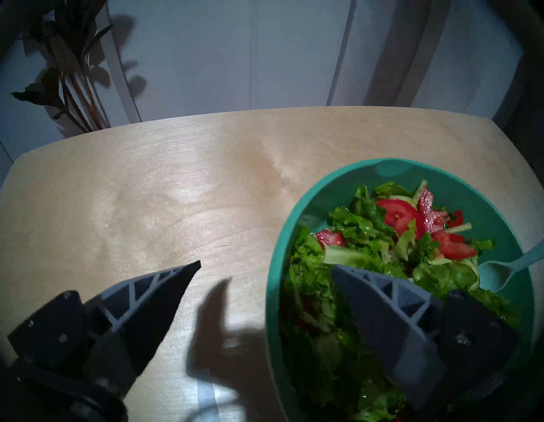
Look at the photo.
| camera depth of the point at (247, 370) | 145 mm. |
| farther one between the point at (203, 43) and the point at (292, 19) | The point at (203, 43). |
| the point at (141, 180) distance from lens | 241 mm. |
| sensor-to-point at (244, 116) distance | 326 mm. |
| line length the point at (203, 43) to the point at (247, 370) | 1477 mm. |
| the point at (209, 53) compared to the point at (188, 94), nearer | The point at (209, 53). |
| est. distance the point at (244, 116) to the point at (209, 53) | 1164 mm. |
